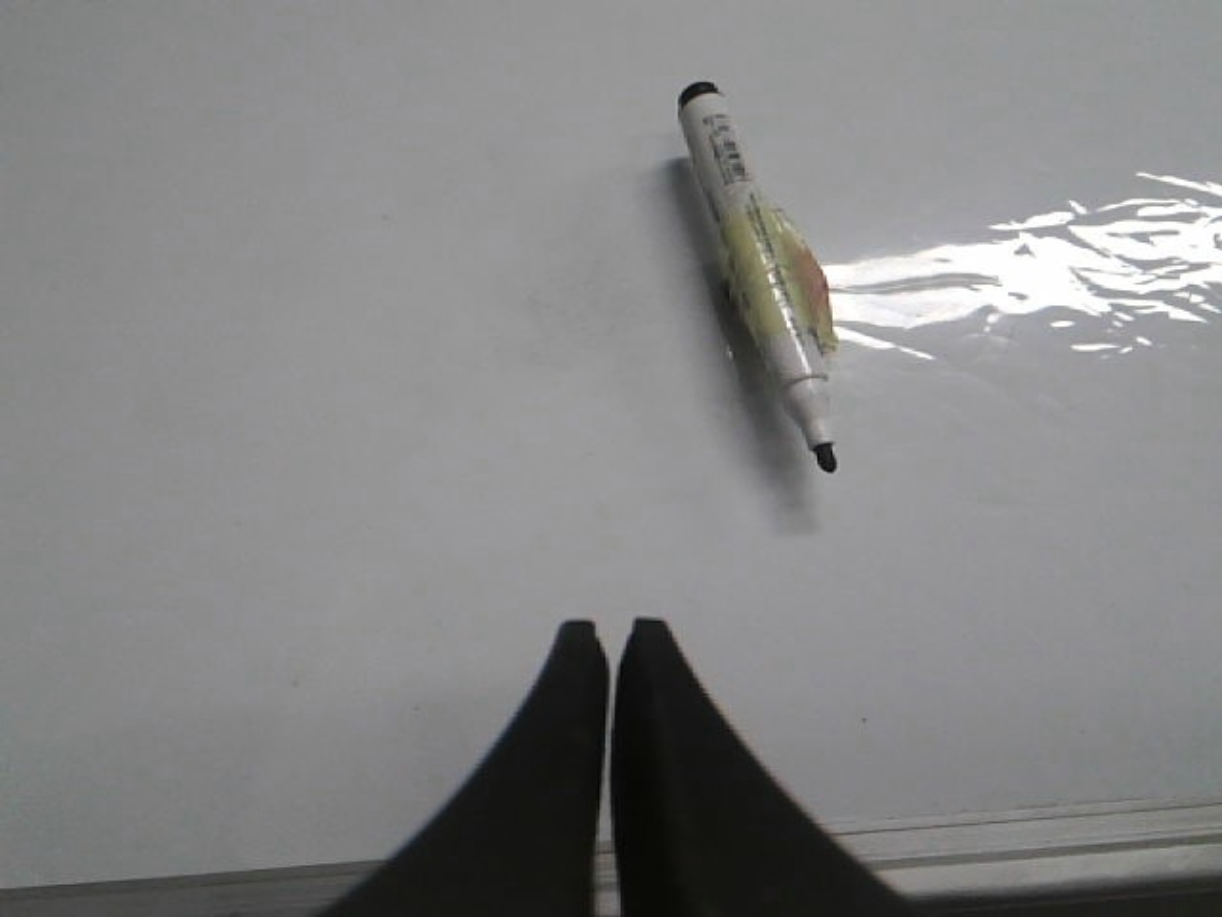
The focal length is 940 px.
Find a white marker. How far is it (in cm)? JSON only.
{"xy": [760, 266], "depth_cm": 26.9}
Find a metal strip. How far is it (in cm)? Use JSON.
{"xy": [1070, 833], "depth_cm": 23.3}
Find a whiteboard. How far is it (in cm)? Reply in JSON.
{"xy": [287, 381], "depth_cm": 29.6}
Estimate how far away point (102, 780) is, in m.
0.25
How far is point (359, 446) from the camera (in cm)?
28.6
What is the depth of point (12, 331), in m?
0.31
